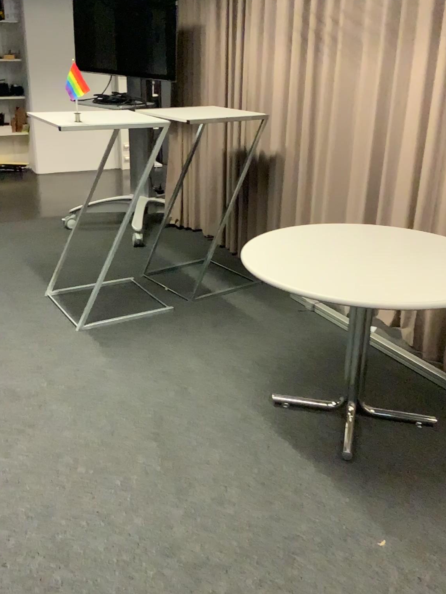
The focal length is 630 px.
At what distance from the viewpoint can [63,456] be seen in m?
2.39

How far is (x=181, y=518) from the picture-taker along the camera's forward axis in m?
2.10

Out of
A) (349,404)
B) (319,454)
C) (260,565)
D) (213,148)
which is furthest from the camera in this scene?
(213,148)

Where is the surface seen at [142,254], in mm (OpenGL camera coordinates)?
(-572, 306, -4492)

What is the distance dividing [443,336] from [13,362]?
2112mm

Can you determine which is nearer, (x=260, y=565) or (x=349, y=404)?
(x=260, y=565)

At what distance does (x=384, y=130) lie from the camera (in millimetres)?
3175

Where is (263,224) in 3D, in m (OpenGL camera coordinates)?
(0.28, 0.49, -4.28)

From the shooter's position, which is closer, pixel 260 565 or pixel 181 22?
pixel 260 565

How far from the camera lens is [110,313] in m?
3.68

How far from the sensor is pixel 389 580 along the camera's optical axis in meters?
1.88

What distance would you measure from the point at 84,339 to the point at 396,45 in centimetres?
216

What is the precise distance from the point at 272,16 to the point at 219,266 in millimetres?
1652

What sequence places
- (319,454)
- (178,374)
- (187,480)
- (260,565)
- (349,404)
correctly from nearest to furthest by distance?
(260,565) < (187,480) < (319,454) < (349,404) < (178,374)

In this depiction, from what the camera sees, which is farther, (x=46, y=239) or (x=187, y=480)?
(x=46, y=239)

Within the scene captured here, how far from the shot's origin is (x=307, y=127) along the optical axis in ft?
12.2

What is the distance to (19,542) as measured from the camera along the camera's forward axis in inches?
78.2

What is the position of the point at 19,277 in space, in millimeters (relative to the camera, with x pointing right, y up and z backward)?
(-1348, 128, -4167)

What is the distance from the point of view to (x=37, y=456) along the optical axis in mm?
2393

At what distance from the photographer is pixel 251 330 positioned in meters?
3.48

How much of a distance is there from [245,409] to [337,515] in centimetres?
72

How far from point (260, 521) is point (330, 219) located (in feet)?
6.60

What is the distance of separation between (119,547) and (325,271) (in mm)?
1161
